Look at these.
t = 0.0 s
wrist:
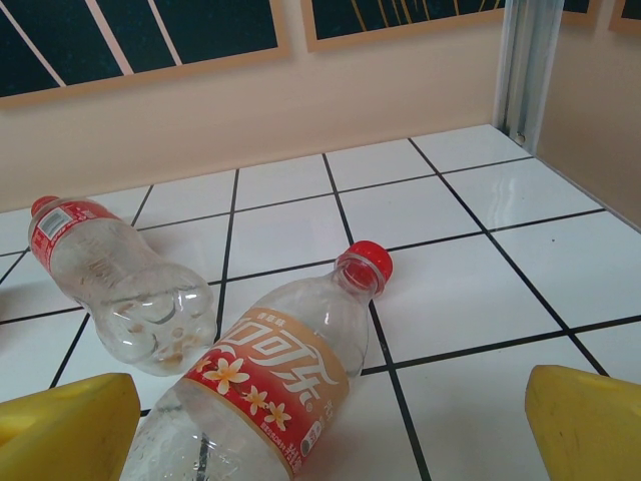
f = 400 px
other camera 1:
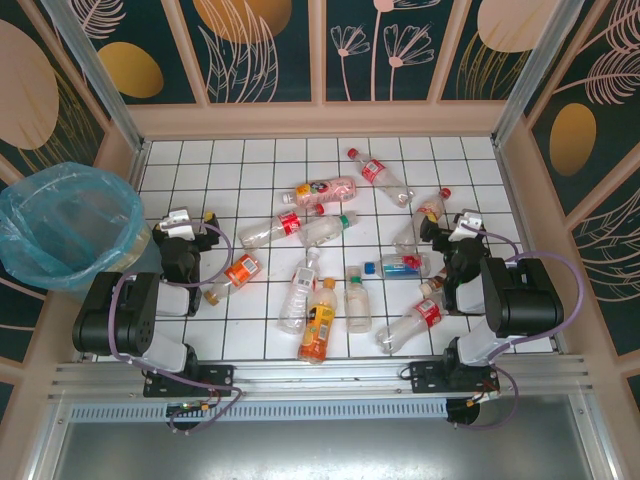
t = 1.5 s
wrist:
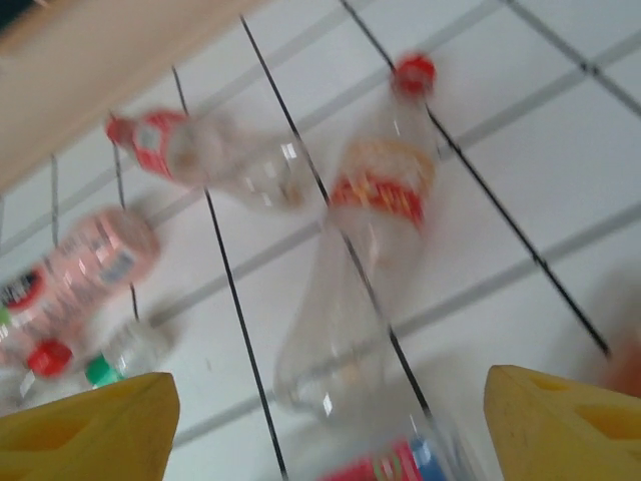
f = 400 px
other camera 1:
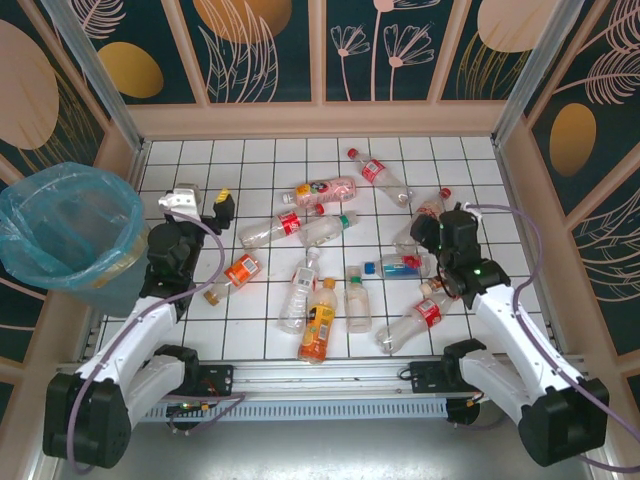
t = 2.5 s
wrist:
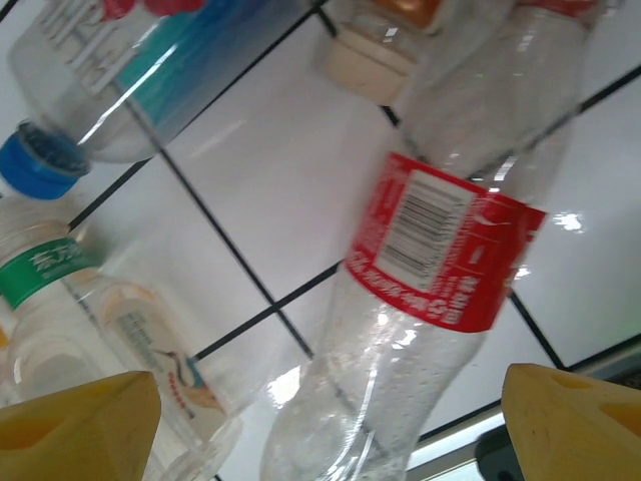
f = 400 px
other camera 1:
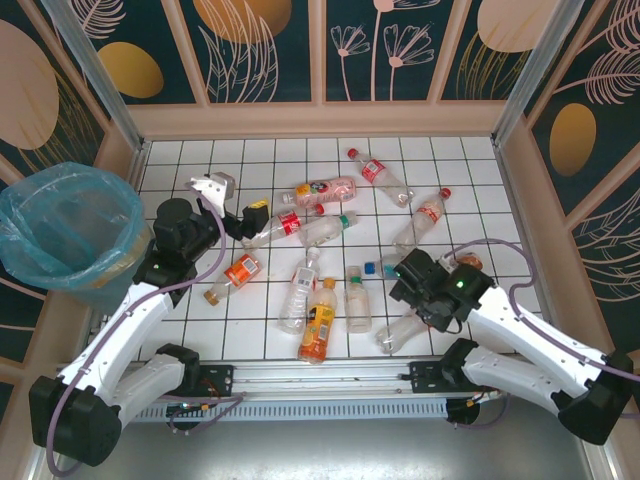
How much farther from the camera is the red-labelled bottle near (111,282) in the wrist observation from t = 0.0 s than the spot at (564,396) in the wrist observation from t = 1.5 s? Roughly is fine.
160 mm
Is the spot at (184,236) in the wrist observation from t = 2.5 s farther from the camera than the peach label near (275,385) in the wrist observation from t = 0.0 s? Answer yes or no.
yes
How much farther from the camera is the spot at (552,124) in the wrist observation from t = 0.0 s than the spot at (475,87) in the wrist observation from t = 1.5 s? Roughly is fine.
146 mm
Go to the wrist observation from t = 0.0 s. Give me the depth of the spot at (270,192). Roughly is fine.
395 mm
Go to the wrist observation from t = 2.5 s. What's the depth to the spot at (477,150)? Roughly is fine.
132 mm
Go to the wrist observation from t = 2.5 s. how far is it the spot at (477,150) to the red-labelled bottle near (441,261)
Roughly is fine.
41 mm
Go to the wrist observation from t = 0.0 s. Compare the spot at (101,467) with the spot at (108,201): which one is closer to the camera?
the spot at (101,467)
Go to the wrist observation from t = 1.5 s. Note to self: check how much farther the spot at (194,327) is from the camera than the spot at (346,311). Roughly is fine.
51 mm
